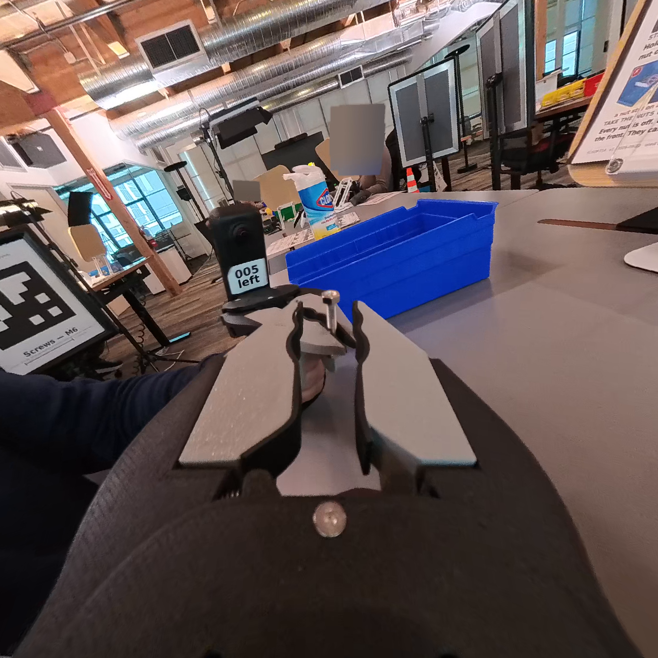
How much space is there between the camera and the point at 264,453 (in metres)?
0.07

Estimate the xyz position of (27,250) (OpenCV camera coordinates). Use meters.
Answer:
(-0.703, -0.184, 0.644)

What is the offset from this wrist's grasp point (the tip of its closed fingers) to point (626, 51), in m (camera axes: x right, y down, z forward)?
(0.292, -0.258, 0.117)

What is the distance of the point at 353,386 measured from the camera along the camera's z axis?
0.31 metres

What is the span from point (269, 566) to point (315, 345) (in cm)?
12.6

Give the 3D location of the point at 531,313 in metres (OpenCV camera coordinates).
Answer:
(0.227, -0.017, 0.309)

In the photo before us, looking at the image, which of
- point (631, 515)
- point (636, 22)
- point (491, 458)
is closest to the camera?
point (491, 458)

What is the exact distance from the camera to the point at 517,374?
0.25m

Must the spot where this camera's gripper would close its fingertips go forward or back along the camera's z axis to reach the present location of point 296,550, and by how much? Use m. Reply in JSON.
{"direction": "back", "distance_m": 0.107}

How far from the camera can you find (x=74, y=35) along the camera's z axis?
10.265 feet

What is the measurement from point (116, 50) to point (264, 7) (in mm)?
1896

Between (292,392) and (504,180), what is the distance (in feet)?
15.60

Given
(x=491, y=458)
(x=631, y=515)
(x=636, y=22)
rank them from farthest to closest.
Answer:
(x=636, y=22) > (x=631, y=515) > (x=491, y=458)

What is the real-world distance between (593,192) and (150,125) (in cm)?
659.5

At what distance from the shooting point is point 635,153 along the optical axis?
251 millimetres

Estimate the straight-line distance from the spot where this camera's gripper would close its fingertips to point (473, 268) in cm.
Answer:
32.0

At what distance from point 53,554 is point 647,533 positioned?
0.44 metres

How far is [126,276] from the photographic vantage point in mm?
2291

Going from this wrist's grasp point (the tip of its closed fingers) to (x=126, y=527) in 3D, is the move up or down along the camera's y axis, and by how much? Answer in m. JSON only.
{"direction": "down", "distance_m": 0.051}

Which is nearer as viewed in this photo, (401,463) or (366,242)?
(401,463)

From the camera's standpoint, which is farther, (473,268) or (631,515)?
(473,268)

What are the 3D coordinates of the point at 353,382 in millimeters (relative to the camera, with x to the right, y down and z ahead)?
(28, 61, 314)

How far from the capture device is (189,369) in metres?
0.36

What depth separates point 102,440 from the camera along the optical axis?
35.2cm

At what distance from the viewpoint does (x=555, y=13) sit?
5.00 m

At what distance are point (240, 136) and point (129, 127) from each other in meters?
5.08

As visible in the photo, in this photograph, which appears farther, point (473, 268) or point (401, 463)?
point (473, 268)
